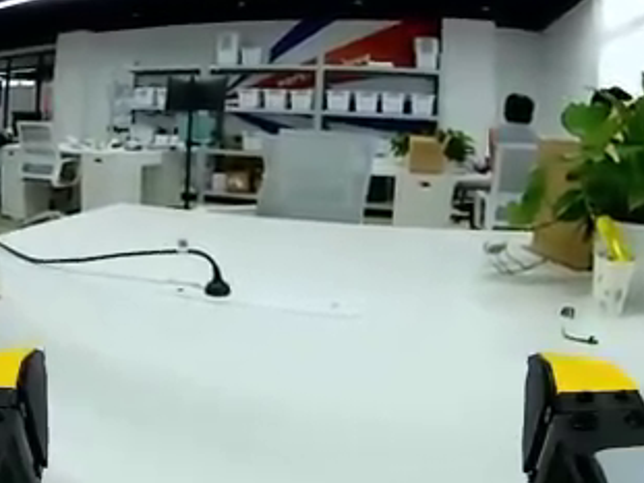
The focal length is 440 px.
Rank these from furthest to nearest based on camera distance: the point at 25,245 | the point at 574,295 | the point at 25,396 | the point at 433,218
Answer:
the point at 433,218 → the point at 25,245 → the point at 574,295 → the point at 25,396

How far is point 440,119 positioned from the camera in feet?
15.851

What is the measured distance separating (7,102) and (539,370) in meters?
6.415

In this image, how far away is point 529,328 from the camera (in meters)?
0.526

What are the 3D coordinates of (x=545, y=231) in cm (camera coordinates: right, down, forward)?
(48.3, -0.4, 85.9)

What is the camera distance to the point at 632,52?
264.2 centimetres

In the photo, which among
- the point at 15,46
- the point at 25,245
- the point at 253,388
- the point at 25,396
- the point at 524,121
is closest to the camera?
the point at 25,396

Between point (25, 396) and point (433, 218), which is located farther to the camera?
point (433, 218)

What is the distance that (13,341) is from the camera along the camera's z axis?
0.385 m

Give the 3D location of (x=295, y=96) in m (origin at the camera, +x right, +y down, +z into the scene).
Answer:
(-0.312, -1.715, 4.965)

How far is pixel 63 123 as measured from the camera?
4.816 meters

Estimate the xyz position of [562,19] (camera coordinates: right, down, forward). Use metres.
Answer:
(2.843, -2.374, 3.987)

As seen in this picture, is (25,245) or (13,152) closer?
(25,245)

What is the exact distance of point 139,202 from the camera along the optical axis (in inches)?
136.46

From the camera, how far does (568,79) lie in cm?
399.6

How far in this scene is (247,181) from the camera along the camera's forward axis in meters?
5.175

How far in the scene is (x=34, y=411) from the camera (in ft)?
0.289

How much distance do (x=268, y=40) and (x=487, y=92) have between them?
2768 mm

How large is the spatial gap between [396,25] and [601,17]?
2500mm

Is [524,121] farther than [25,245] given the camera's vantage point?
Yes

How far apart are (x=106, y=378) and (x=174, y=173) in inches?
160.15

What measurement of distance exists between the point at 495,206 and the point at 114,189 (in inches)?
111.41

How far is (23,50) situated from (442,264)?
636.1 centimetres
